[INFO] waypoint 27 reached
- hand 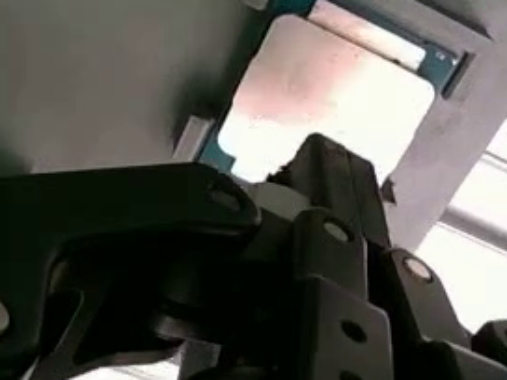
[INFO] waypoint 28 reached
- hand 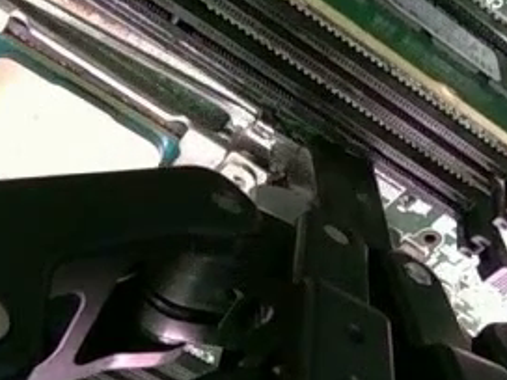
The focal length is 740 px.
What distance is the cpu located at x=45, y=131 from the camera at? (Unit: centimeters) 15.7 centimeters
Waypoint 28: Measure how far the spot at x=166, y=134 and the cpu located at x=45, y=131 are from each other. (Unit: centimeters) 2.6 centimeters
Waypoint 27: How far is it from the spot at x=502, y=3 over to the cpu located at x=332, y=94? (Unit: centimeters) 4.7 centimeters
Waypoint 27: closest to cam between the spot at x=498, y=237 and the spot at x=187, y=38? the spot at x=187, y=38
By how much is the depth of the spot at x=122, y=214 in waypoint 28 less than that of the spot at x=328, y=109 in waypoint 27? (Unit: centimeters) 7.5 centimeters
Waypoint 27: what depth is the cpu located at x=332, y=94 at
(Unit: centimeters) 17.5 centimeters
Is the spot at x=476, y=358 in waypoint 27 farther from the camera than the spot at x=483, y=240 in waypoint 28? no
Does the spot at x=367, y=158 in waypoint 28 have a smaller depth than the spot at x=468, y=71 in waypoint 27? yes
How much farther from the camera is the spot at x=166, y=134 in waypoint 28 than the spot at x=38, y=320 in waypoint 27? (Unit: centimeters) 7.6 centimeters
